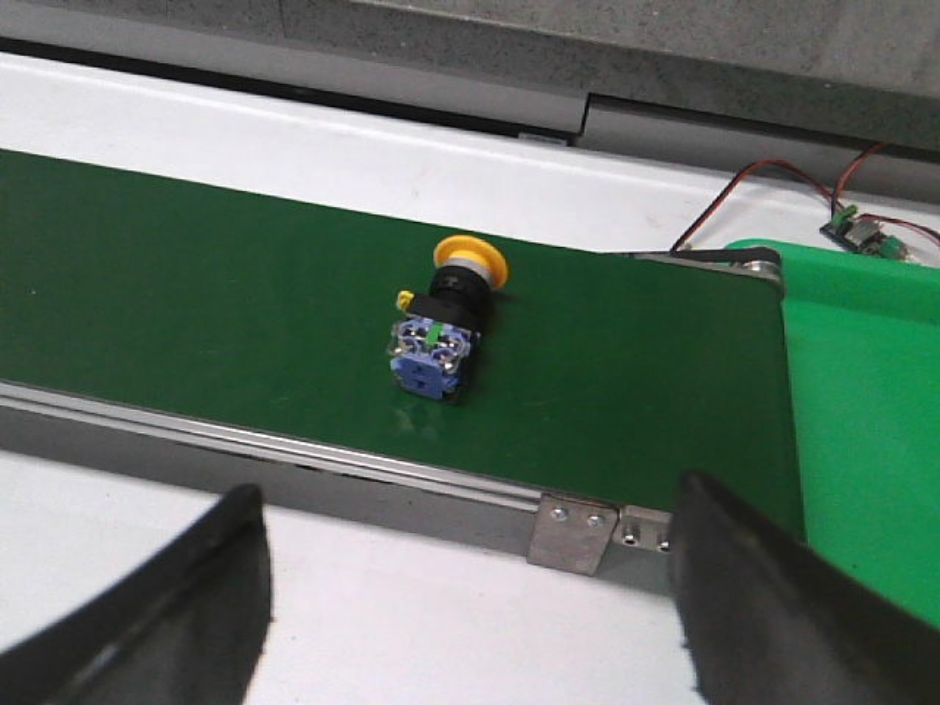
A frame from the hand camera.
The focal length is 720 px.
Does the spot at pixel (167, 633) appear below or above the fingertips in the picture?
Below.
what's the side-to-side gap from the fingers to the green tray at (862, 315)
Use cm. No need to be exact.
Right: 25 centimeters.
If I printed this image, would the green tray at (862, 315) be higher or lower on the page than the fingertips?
Higher.
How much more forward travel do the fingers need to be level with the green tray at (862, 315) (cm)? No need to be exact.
Around 35 centimeters.
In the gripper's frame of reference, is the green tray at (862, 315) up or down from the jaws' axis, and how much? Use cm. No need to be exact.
Down: 8 centimeters.
